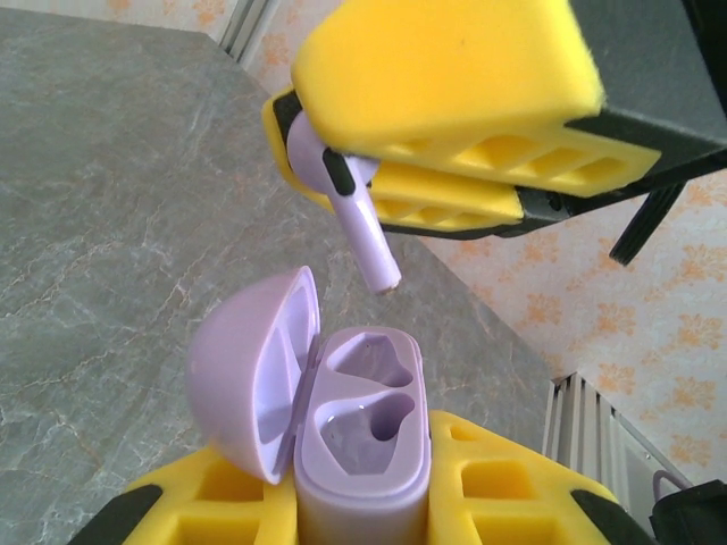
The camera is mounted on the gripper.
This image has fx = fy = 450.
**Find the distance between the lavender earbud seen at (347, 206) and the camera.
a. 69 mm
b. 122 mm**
a

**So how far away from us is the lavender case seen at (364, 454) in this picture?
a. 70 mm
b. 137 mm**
a

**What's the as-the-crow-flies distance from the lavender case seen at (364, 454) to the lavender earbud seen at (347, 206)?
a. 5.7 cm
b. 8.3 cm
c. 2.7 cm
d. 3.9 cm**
d

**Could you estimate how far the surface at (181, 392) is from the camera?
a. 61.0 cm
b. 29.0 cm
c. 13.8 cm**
b

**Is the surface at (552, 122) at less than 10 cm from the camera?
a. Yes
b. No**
a

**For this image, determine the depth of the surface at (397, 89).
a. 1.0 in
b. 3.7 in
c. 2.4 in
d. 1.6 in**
c

